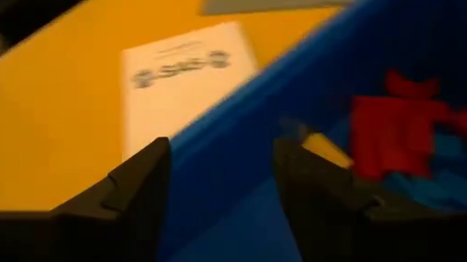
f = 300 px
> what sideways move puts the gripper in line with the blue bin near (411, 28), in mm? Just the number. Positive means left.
-270
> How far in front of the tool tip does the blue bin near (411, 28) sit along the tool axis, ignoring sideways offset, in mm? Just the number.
295
